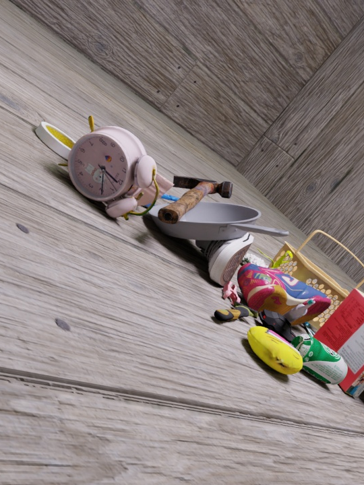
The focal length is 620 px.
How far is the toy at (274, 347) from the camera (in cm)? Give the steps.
Edge pixels: (247, 331), (300, 370)
Real span parallel to the image plane ~ 9.5 cm
Span in the image = sqrt((300 - 247)**2 + (370 - 331)**2) = 66 px
Depth = focal length * real span / span in the image = 620 * 9.5 / 66 = 89.2 cm
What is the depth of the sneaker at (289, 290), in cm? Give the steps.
Edge pixels: (238, 271), (329, 306)
Real span parallel to the image plane ~ 18.3 cm
Span in the image = sqrt((329 - 238)**2 + (306 - 271)**2) = 97 px
Depth = focal length * real span / span in the image = 620 * 18.3 / 97 = 117.0 cm
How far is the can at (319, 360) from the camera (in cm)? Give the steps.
Edge pixels: (291, 341), (345, 376)
Real span parallel to the image plane ~ 10.5 cm
Span in the image = sqrt((345 - 291)**2 + (376 - 341)**2) = 64 px
Depth = focal length * real span / span in the image = 620 * 10.5 / 64 = 101.7 cm
